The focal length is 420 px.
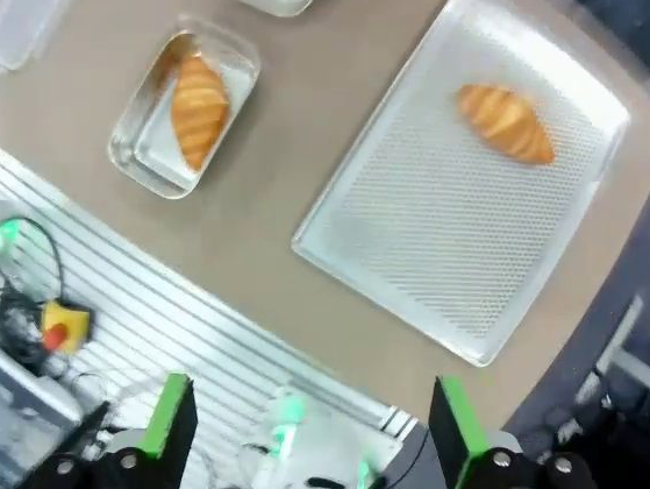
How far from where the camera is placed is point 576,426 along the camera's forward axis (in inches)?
56.89

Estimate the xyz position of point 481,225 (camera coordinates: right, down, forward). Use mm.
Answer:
(200, -26, 514)

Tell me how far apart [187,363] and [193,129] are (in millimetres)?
419

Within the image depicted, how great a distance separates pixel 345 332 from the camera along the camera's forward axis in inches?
21.07

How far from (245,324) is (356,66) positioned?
1.413 feet

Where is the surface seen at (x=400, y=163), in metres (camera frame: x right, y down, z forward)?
(0.092, -0.099, 0.506)

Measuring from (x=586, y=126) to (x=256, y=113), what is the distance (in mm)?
444

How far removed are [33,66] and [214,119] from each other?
33.9cm

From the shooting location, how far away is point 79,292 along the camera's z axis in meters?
0.68

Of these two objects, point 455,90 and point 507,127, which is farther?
point 455,90

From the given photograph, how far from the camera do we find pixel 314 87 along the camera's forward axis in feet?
1.63

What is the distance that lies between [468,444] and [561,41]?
1.909 ft

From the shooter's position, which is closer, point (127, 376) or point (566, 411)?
point (127, 376)

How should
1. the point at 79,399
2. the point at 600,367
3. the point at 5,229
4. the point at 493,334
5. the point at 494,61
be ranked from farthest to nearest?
the point at 600,367
the point at 79,399
the point at 5,229
the point at 493,334
the point at 494,61

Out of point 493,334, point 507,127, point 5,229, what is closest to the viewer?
point 507,127

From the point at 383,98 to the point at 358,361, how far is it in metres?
0.34

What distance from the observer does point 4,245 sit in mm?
658

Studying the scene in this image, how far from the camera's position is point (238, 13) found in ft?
1.58

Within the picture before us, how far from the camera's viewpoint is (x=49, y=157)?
1.677ft

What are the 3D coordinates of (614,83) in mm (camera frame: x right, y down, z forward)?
(420, -238, 481)

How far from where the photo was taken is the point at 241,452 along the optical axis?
2.195 ft

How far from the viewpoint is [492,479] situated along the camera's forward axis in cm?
8.3

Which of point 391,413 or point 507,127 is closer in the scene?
point 507,127
